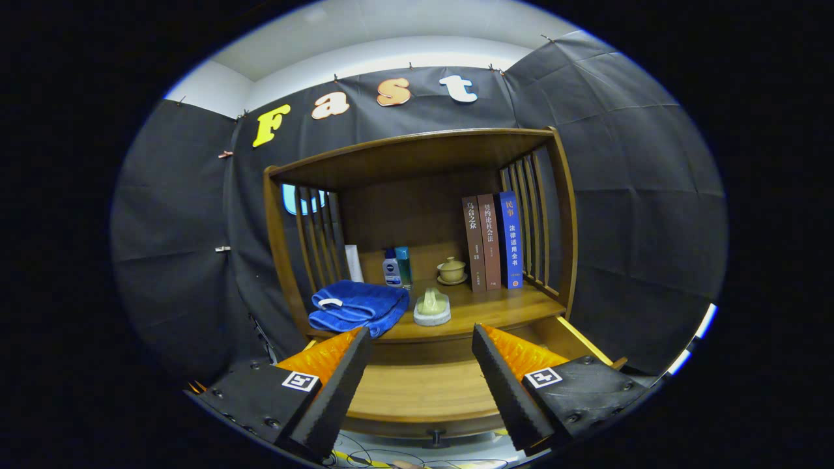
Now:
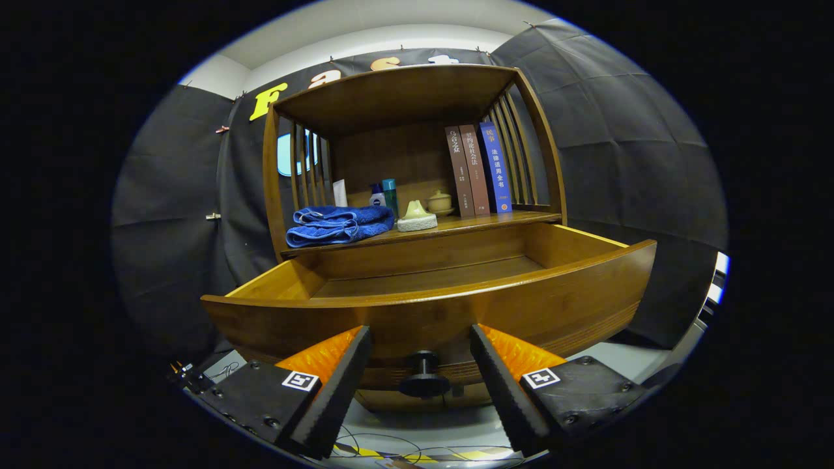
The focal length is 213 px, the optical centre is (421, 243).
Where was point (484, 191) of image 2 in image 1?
[497, 268]
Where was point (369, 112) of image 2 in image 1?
[379, 172]
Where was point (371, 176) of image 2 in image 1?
[383, 234]
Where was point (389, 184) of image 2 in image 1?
[402, 253]
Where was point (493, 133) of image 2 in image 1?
[513, 204]
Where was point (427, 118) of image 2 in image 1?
[441, 173]
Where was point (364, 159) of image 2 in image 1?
[375, 215]
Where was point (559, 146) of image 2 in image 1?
[575, 189]
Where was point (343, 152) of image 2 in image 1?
[352, 204]
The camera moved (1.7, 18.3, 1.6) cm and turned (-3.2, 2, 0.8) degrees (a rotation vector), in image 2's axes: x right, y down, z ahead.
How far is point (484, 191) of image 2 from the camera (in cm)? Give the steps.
Match in image 1: (497, 268)
Lens distortion: too large to triangulate
Estimated depth ≈ 49.5 cm
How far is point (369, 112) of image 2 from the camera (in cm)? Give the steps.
Match in image 1: (379, 172)
Lens distortion: too large to triangulate
Estimated depth ≈ 46.3 cm
